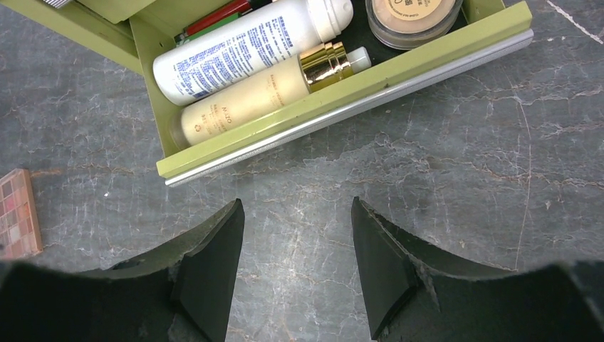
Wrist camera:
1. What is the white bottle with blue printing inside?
It is inside a green tray-like compartment with a silvery strip along its front edge.
2. Would the hand remain short of the drawer located at (342, 92) following a 40mm forward move along its axis?
Yes
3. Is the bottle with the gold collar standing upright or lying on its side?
It is lying on its side.
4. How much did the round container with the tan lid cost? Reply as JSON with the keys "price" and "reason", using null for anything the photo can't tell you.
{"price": null, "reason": "The photo doesn't show what the container cost."}
5. What's the left-right separation from the fingertips to the drawer located at (342, 92)?
Right 26mm
